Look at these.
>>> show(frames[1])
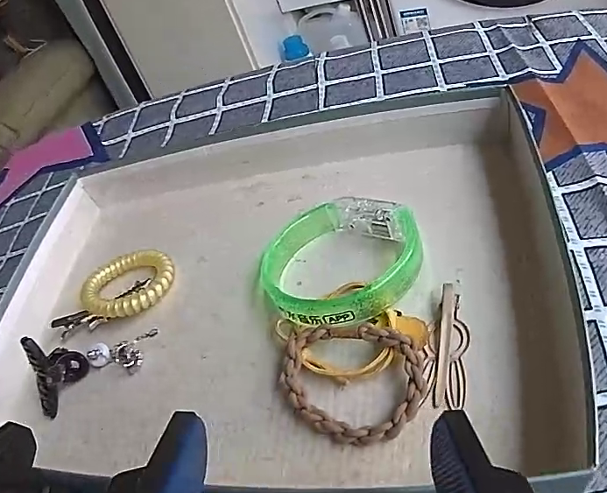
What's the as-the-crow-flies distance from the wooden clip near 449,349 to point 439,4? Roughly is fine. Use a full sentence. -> Between the wooden clip near 449,349 and point 439,4, the distance is 116 centimetres.
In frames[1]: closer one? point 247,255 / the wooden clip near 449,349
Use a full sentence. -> Comparing point 247,255 and the wooden clip near 449,349, the smaller distance from the camera belongs to the wooden clip near 449,349.
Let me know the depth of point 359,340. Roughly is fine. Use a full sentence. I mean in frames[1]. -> The range from the camera to point 359,340 is 22 centimetres.
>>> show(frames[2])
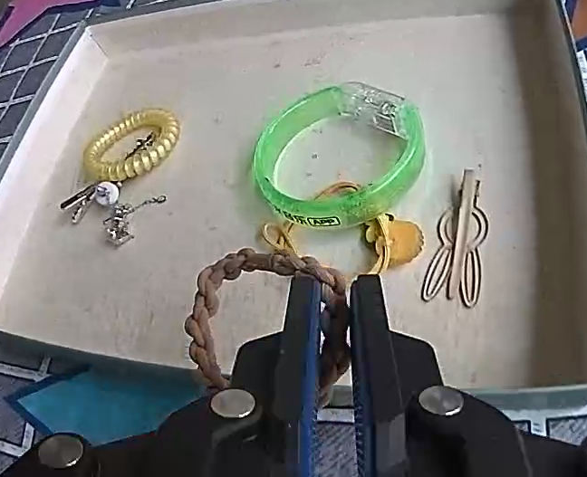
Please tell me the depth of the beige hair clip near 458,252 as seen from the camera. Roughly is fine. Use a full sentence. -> The camera sees the beige hair clip near 458,252 at a depth of 21 centimetres.
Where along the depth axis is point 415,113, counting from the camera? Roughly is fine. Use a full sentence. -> Looking through the camera, point 415,113 is about 23 centimetres away.
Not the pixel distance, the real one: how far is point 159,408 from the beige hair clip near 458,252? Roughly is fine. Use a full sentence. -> The 3D distance between point 159,408 and the beige hair clip near 458,252 comes to 14 centimetres.
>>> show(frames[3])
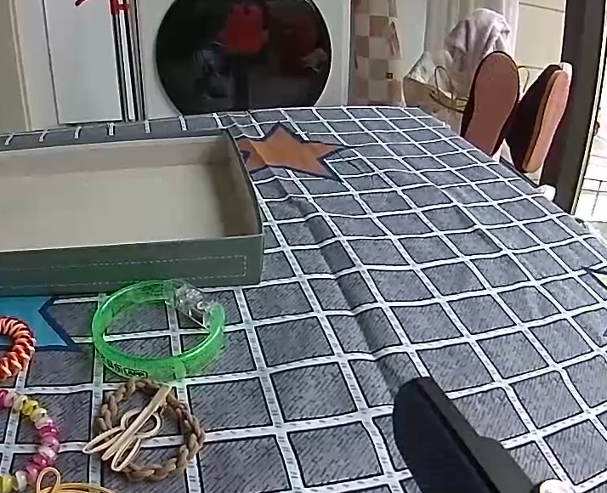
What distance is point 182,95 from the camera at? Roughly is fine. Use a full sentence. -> The depth of point 182,95 is 141 centimetres.
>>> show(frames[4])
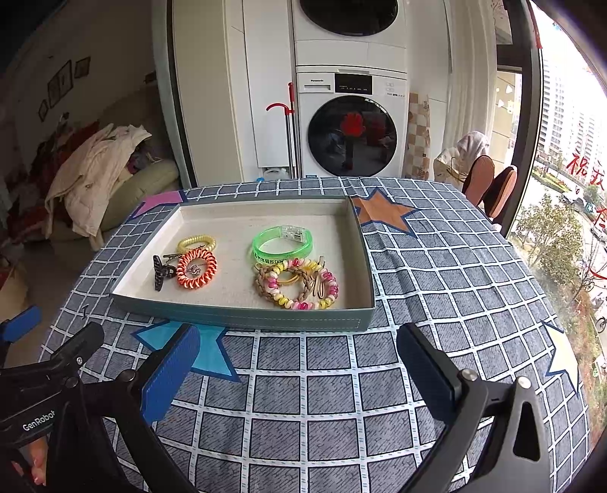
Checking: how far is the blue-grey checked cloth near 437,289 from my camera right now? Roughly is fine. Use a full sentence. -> The camera is separated from the blue-grey checked cloth near 437,289 by 24 centimetres.
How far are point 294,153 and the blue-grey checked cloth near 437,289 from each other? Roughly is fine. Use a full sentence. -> The direct distance between point 294,153 and the blue-grey checked cloth near 437,289 works out to 104 centimetres.
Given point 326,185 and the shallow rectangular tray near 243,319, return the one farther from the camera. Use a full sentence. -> Of the two, point 326,185 and the shallow rectangular tray near 243,319, the farther is point 326,185.
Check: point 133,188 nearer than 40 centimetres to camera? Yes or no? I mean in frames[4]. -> no
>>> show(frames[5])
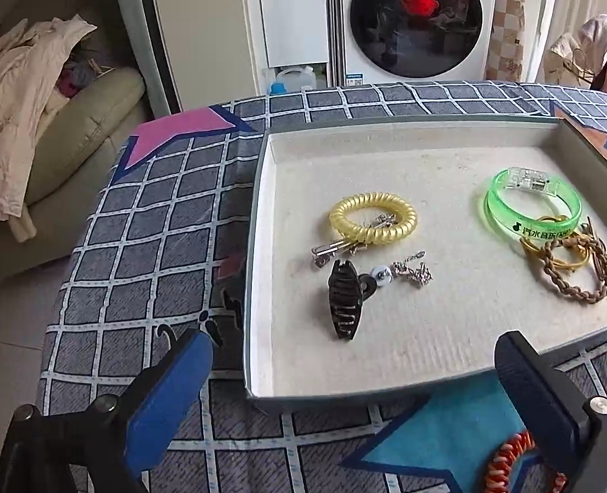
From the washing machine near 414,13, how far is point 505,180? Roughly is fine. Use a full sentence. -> The Euclidean distance from the washing machine near 414,13 to point 505,180 measures 106 centimetres.
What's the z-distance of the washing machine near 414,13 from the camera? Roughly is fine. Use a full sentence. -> The z-distance from the camera to the washing machine near 414,13 is 94 centimetres.
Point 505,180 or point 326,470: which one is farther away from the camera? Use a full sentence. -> As for point 505,180 and point 326,470, the farther away is point 505,180.
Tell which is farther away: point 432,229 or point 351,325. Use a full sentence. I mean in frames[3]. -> In terms of distance to the camera, between point 432,229 and point 351,325 the larger belongs to point 432,229.
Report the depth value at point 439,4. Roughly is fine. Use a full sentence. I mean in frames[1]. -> Point 439,4 is at a depth of 116 centimetres.
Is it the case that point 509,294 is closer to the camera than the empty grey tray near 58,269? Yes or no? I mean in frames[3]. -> no
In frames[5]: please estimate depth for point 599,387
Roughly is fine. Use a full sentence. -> The distance between the lens and point 599,387 is 13 centimetres.
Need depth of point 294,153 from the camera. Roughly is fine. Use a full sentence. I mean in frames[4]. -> Point 294,153 has a depth from the camera of 109 centimetres.
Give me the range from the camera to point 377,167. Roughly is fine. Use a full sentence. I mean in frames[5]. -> The z-distance from the camera to point 377,167 is 27 centimetres.
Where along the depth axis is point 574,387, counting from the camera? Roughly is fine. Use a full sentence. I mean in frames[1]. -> The distance from the camera to point 574,387 is 16 centimetres.
